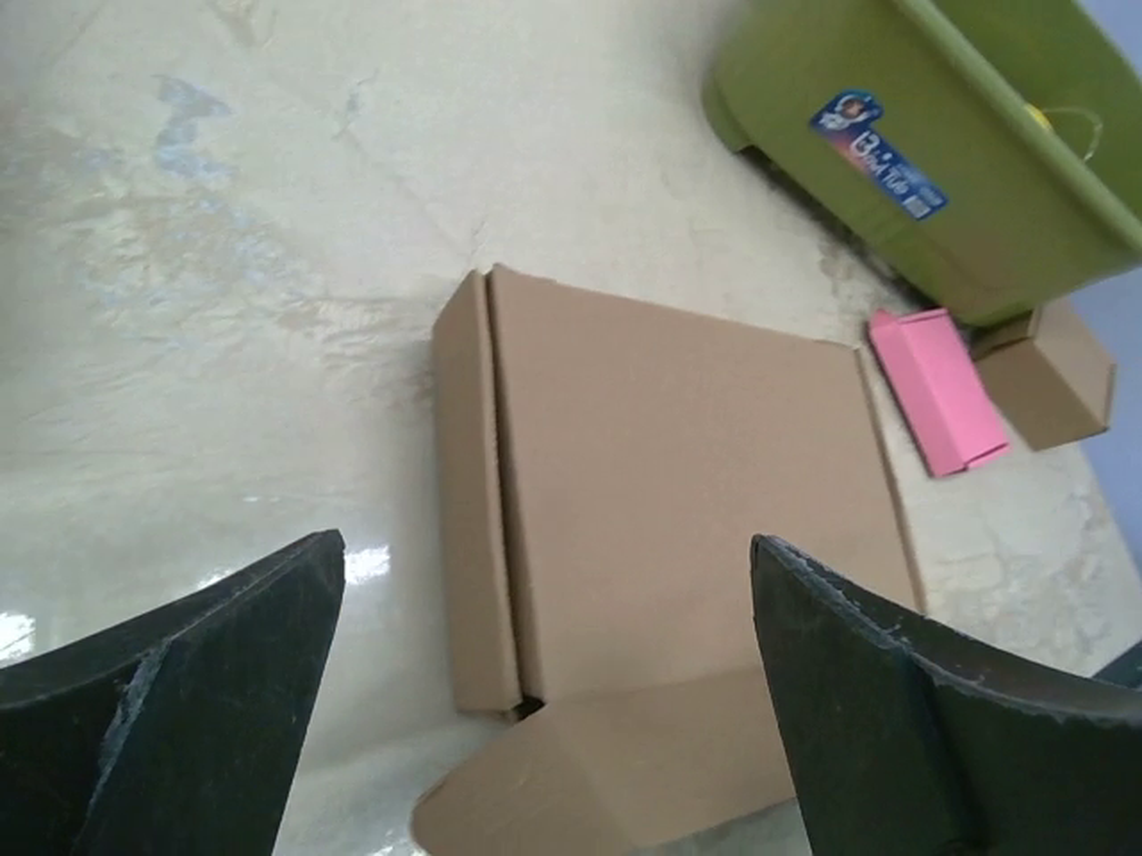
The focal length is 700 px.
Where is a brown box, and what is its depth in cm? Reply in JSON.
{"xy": [1044, 366], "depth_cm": 58.3}
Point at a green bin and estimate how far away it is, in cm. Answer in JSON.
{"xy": [885, 102], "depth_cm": 46.5}
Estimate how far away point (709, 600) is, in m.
0.310
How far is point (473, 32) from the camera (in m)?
0.452
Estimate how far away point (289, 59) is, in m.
0.373
